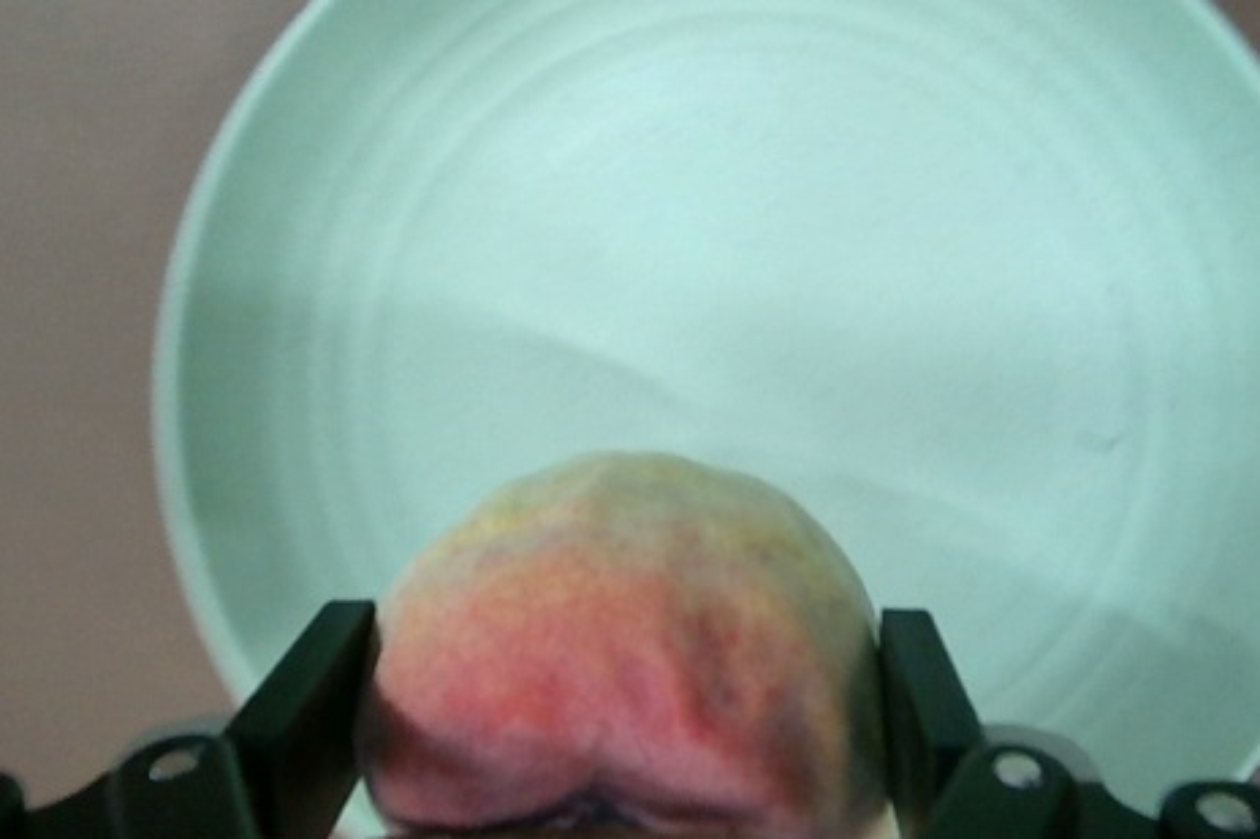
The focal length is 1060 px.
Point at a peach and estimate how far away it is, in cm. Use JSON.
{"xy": [628, 666], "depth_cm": 12.8}
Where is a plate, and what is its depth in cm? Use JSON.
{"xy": [791, 150], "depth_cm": 20.8}
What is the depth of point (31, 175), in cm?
22.7
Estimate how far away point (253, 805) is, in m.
0.116
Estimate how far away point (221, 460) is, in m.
0.207
